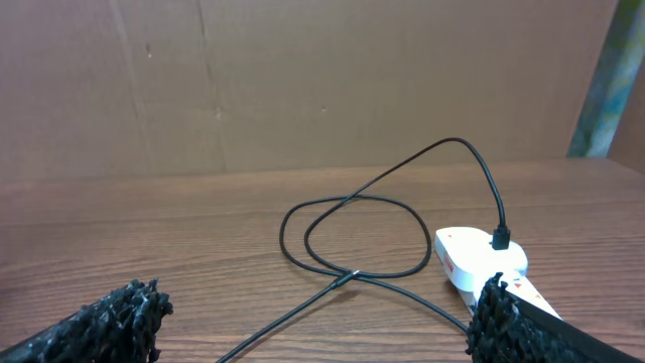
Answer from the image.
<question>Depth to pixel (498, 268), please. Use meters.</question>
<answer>0.288 meters</answer>
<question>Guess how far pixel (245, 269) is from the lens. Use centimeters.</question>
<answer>37.9 centimeters</answer>
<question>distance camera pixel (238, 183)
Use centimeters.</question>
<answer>59.4 centimeters</answer>
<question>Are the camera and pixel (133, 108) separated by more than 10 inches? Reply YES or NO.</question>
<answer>YES</answer>
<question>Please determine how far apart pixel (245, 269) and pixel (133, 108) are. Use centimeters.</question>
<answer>40.6 centimeters</answer>
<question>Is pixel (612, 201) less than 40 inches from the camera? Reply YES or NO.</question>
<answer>YES</answer>
